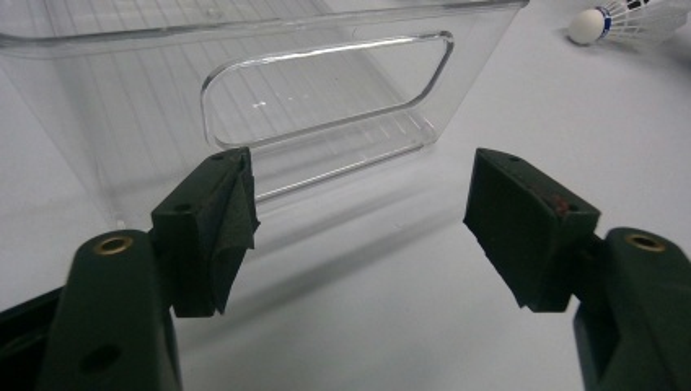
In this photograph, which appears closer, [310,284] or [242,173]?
[242,173]

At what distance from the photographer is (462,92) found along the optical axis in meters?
0.159

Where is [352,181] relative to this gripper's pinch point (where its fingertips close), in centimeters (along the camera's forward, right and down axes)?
(5.5, -0.2, -0.2)

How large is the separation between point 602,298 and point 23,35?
0.798 feet

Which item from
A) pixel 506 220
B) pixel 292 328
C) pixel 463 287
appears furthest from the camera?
pixel 463 287

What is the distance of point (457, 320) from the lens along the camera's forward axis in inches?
5.40

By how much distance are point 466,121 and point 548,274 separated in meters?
0.146

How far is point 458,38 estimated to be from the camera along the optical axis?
4.84 inches

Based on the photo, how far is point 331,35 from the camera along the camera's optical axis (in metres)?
0.092

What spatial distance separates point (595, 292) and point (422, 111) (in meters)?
0.109

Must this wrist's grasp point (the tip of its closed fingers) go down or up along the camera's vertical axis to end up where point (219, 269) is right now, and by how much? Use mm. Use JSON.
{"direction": "down", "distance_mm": 22}

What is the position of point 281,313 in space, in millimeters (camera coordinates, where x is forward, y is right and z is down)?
(124, -23, 41)

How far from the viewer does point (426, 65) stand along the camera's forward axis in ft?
0.759

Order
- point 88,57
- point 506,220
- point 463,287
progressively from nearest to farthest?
point 88,57 → point 506,220 → point 463,287

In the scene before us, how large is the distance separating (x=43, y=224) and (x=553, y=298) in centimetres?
15.8

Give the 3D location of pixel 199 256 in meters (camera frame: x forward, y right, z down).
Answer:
(0.073, -0.030, 0.013)

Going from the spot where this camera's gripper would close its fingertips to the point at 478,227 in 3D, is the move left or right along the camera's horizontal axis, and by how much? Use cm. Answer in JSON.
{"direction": "right", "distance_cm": 3.4}

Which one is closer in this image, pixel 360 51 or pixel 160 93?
pixel 160 93

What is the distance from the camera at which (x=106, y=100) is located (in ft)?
0.249

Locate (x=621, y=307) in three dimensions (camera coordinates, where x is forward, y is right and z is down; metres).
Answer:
(0.060, 0.047, 0.019)

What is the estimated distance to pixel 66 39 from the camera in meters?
0.063

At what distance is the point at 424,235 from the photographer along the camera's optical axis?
0.156m

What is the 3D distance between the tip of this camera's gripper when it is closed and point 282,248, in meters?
0.048

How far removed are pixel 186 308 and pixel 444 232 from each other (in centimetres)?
11.4

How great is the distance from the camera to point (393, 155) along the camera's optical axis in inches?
6.96

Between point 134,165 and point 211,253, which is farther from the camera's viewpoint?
point 134,165

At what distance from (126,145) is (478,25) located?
0.381 feet
